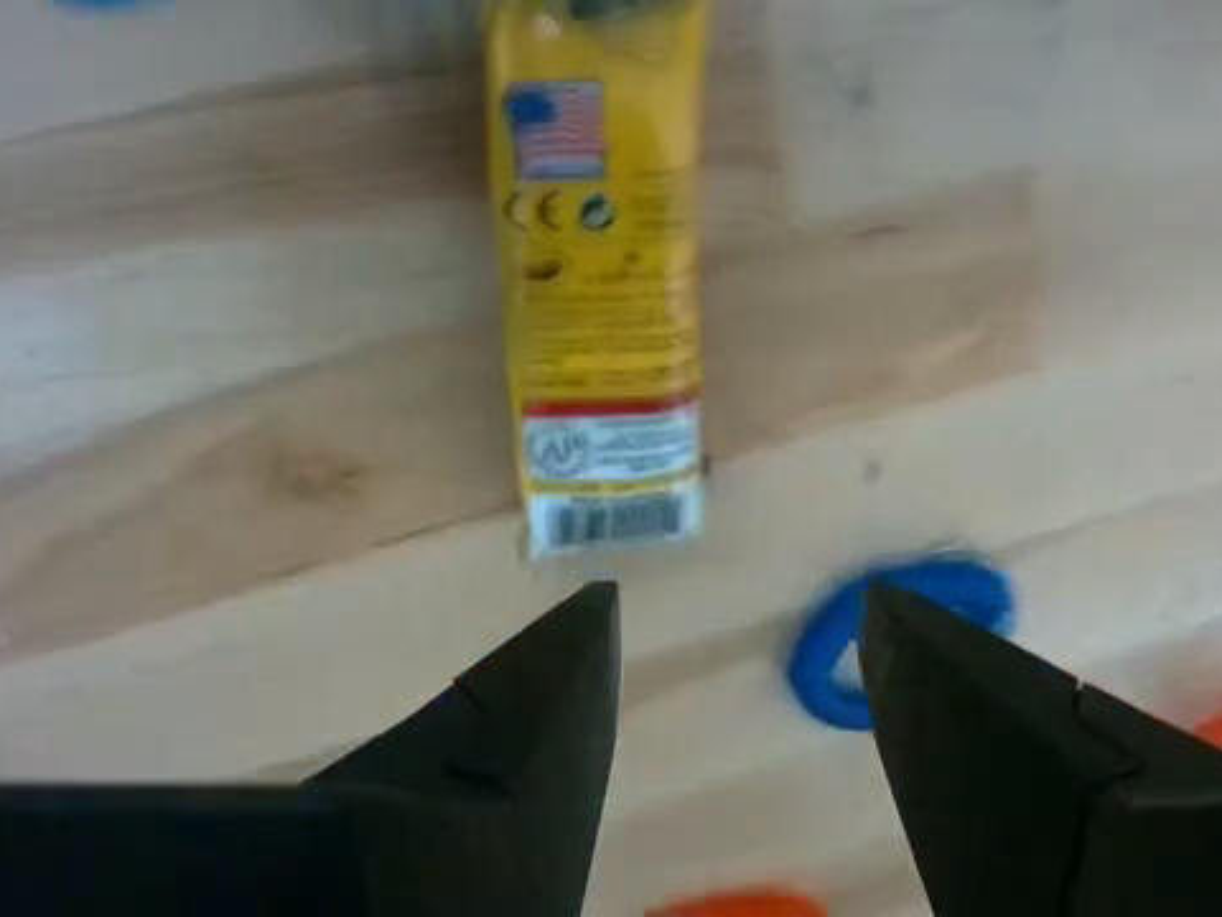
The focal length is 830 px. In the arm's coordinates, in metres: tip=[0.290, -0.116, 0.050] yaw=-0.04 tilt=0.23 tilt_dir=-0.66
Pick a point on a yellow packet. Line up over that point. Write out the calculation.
Yellow packet: pixel (594, 59)
Spot straight below the gripper: (680, 458)
Gap right in the image ≈ -0.012 m
Gap up in the image ≈ 0.065 m
Image right, in the arm's axes = (cos(yaw), sin(yaw)) = (cos(-0.04), sin(-0.04)) = (0.999, -0.040)
Image up, in the arm's axes = (-sin(yaw), cos(yaw)) = (0.040, 0.999)
Move = gap right · image right + gap up · image up = -0.012 · (0.999, -0.040) + 0.065 · (0.040, 0.999) = (-0.009, 0.065) m
New position = tip + move = (0.290, -0.116) + (-0.009, 0.065) = (0.281, -0.051) m
Length of the move = √((-0.009)² + 0.065²) = 0.066 m
Lined up to begin with (within 0.02 m)? 0.066 ≥ 0.02, so no
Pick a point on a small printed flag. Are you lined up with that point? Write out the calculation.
Small printed flag: pixel (553, 110)
Spot straight below the gripper: (680, 458)
Gap right in the image ≈ -0.018 m
Gap up in the image ≈ 0.058 m
Image right, in the arm's axes = (cos(yaw), sin(yaw)) = (cos(-0.04), sin(-0.04)) = (0.999, -0.040)
Image up, in the arm's axes = (-sin(yaw), cos(yaw)) = (0.040, 0.999)
Move = gap right · image right + gap up · image up = -0.018 · (0.999, -0.040) + 0.058 · (0.040, 0.999) = (-0.016, 0.059) m
New position = tip + move = (0.290, -0.116) + (-0.016, 0.059) = (0.274, -0.057) m
Length of the move = √((-0.016)² + 0.059²) = 0.061 m
Lined up (within 0.02 m)? 0.061 ≥ 0.02, so no
